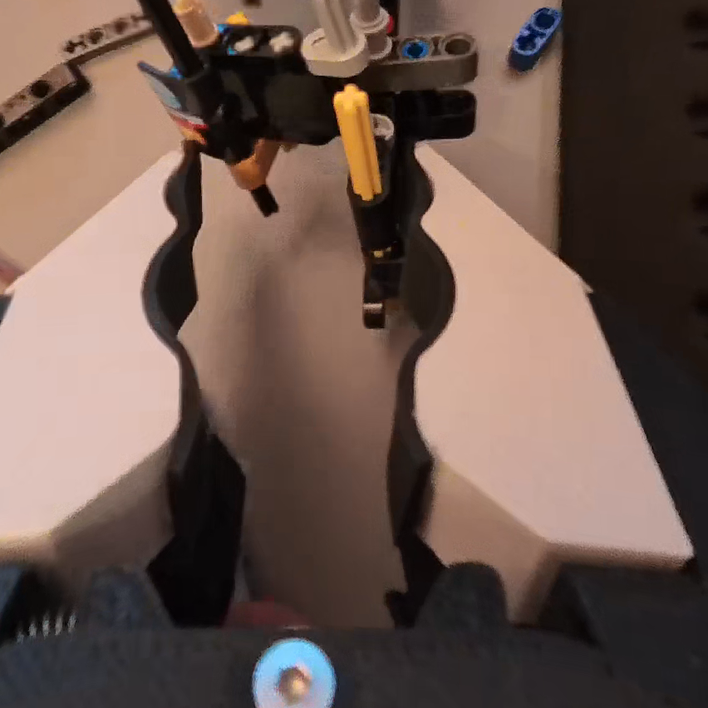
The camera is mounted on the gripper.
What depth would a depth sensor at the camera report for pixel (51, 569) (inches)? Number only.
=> 2.6
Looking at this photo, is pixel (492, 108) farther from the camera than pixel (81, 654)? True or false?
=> True
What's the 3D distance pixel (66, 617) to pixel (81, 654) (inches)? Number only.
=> 0.7
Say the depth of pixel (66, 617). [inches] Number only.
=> 2.8
